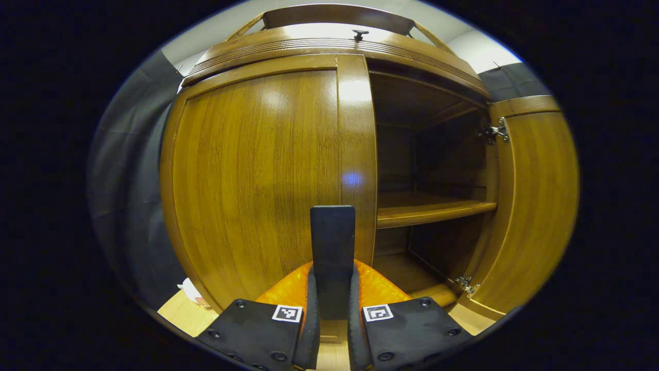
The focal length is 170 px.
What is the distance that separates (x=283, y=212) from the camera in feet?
0.51

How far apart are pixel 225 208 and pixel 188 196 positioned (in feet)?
0.20

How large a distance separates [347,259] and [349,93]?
17.2 centimetres

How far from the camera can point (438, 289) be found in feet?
0.93

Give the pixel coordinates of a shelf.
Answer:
(432,208)

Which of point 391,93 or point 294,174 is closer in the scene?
point 294,174

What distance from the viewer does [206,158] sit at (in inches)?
5.79

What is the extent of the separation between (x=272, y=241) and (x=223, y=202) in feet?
0.24

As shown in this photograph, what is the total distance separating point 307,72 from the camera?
139 millimetres

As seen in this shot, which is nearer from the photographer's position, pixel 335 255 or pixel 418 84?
pixel 335 255

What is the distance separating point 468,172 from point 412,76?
25.4 centimetres

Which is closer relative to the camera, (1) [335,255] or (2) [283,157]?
(1) [335,255]

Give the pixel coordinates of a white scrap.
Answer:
(193, 293)

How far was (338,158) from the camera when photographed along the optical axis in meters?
0.15

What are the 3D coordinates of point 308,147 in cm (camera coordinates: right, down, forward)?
(-2.0, -4.3, 15.1)

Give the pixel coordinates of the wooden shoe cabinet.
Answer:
(329, 49)

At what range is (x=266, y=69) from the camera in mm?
133

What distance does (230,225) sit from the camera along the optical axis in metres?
0.16

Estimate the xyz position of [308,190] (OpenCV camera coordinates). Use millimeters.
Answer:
(-20, 3, 155)

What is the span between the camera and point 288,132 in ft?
0.49
